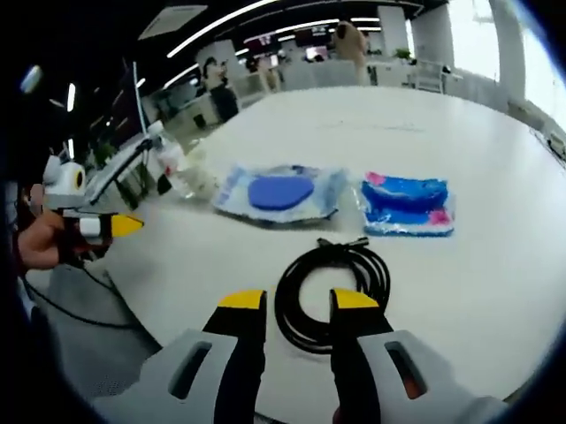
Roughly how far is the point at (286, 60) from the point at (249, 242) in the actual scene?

146.6 inches

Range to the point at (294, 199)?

10.4 inches

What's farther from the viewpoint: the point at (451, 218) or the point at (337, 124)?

The point at (337, 124)

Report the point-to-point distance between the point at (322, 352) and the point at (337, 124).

19.1 inches

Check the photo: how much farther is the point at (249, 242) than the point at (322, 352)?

4.9 inches

